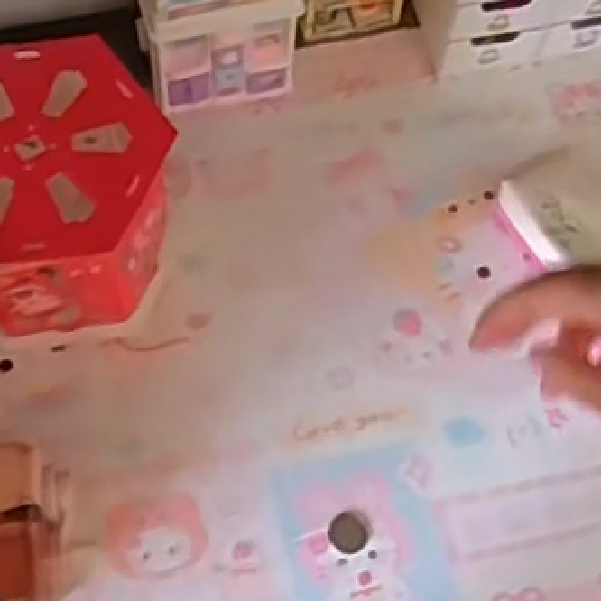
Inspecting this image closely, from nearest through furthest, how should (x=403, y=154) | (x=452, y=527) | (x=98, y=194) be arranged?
(x=98, y=194) < (x=452, y=527) < (x=403, y=154)

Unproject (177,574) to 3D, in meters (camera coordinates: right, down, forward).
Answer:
(-0.075, 0.166, 0.662)

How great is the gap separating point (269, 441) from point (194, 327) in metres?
0.090

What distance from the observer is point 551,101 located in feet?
2.694

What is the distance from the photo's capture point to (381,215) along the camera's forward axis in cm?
75.9

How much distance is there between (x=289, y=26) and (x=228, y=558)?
14.25 inches

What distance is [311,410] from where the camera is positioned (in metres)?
0.703

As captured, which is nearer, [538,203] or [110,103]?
[110,103]

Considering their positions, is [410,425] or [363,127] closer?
[410,425]

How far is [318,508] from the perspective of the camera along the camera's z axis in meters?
0.684

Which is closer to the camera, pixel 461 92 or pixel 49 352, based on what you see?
pixel 49 352

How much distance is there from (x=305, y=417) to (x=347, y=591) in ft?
0.353

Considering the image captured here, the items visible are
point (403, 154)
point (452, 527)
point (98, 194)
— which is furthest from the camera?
point (403, 154)

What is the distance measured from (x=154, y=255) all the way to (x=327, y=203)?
0.133 meters

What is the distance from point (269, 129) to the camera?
2.554 feet

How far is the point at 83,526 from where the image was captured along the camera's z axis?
66.1 cm

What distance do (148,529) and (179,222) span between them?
0.217m

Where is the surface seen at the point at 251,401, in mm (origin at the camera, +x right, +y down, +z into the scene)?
(-32, 65, 700)

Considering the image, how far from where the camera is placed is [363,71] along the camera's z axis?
80.9cm

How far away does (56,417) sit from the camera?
696 millimetres

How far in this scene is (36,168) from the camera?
2.024 ft

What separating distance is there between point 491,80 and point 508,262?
15.4 cm

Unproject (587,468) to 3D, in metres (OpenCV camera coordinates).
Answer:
(0.179, 0.104, 0.695)
